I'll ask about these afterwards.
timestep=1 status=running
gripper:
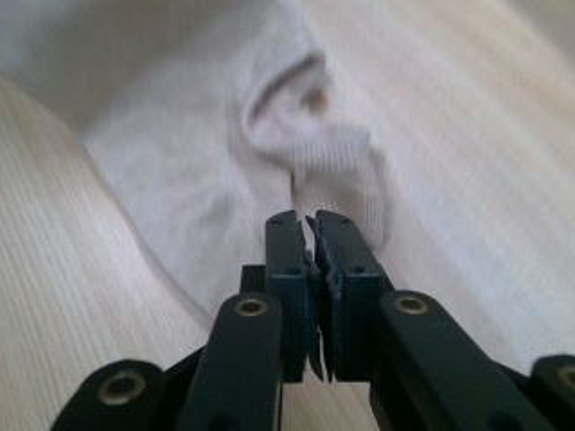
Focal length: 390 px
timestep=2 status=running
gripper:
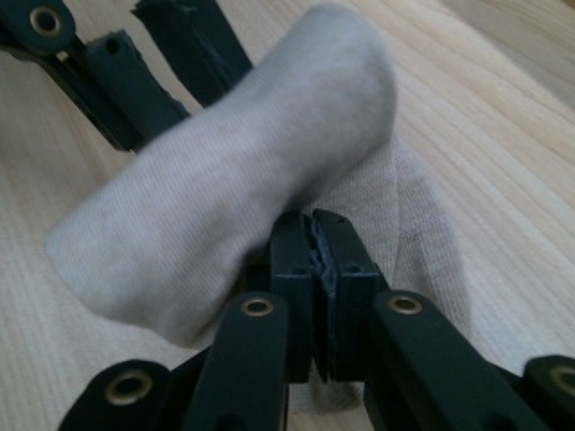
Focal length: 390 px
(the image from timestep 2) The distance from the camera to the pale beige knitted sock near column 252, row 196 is 8.1 centimetres.
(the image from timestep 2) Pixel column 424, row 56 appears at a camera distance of 15.5 centimetres.
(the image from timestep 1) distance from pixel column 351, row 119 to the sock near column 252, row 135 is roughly 4.4 centimetres
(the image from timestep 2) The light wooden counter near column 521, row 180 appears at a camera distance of 13.4 centimetres.
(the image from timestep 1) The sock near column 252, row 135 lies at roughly 11.4 centimetres from the camera.
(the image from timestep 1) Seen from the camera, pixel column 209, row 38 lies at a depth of 14.7 centimetres.
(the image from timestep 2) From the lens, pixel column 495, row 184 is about 13.3 centimetres away.
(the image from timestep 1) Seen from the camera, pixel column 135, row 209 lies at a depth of 13.2 centimetres.
